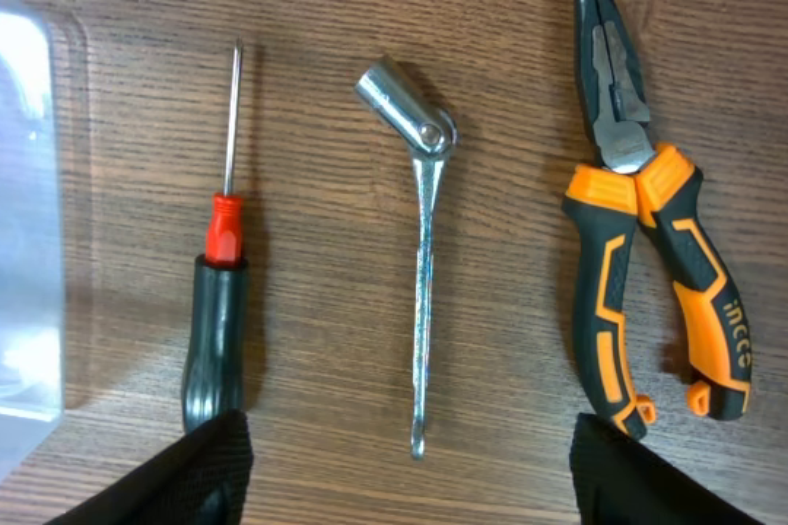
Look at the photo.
Suppose the robot wants the red-and-black screwdriver at pixel (218,315) to leave its view as fast as possible. Should it rotate the camera right or left?
right
Once the picture is given a quarter turn to the right, is the socket wrench at pixel (422,250) positioned higher or lower than the orange pliers at pixel (698,266)?
higher
From the camera's view, the socket wrench at pixel (422,250) is on which side of the red-and-black screwdriver at pixel (218,315): right or left?
right
